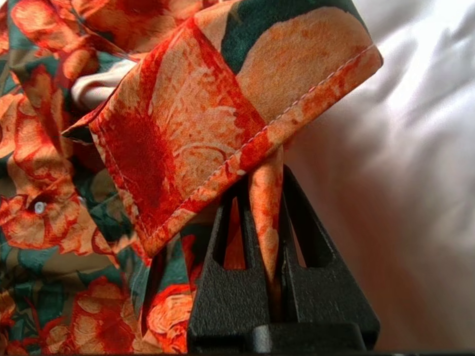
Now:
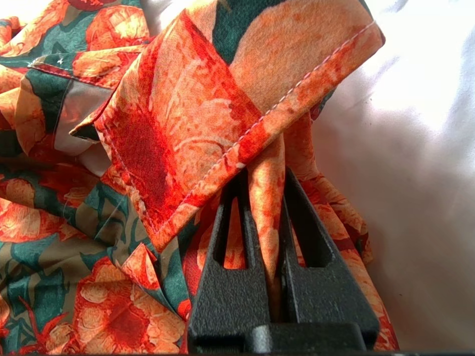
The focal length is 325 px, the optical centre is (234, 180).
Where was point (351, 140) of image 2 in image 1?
[319, 216]
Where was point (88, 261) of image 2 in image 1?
[84, 280]
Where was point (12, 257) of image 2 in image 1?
[19, 263]
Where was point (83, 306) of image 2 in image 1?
[79, 313]
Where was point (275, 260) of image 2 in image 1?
on the gripper
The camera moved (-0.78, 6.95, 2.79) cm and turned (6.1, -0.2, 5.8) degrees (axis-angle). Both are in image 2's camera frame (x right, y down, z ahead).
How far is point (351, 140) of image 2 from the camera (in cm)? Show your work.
Match in image 1: (319, 216)
Lens distortion: small
Without the rotation = (319, 216) rotated by (-6.1, 0.2, -5.8) degrees = (327, 243)
Disparity in y = 243 − 140 = 103 px
Pixels from centre = 243 − 180 = 63 px
Depth = (focal length × move down − pixels from centre × move ahead) ÷ disparity = (325 × 6.95 − 63 × 2.79) ÷ 103 = (2258.75 − 175.77) ÷ 103 = 2082.98 ÷ 103 = 20.2 cm
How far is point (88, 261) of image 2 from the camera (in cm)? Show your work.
Match in image 1: (84, 280)
Lens distortion: small
Without the rotation = (84, 280) rotated by (-6.1, 0.2, -5.8) degrees = (92, 335)
Disparity in y = 335 − 261 = 74 px
Pixels from centre = 335 − 180 = 155 px
Depth = (focal length × move down − pixels from centre × move ahead) ÷ disparity = (325 × 6.95 − 155 × 2.79) ÷ 74 = (2258.75 − 432.45) ÷ 74 = 1826.3 ÷ 74 = 24.7 cm
